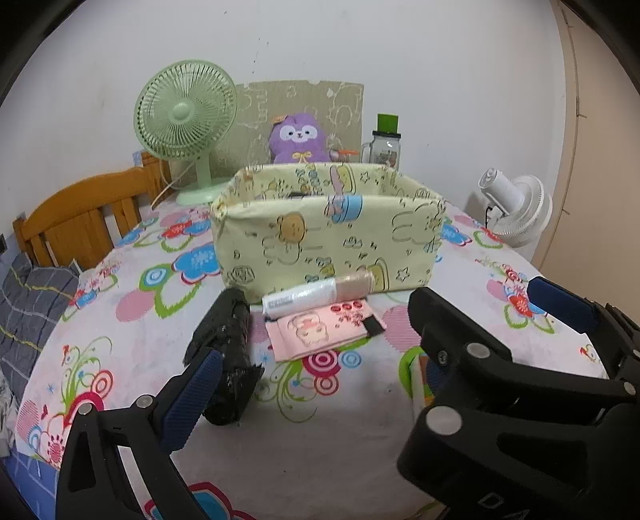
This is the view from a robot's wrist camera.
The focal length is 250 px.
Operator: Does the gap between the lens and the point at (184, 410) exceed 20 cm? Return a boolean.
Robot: false
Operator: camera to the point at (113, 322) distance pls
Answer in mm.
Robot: roughly 192 mm
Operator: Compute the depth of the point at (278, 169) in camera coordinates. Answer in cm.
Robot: roughly 28.7 cm
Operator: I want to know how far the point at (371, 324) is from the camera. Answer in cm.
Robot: roughly 19.9 cm
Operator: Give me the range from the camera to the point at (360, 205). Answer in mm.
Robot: roughly 175 mm
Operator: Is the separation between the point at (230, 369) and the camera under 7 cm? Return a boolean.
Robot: false
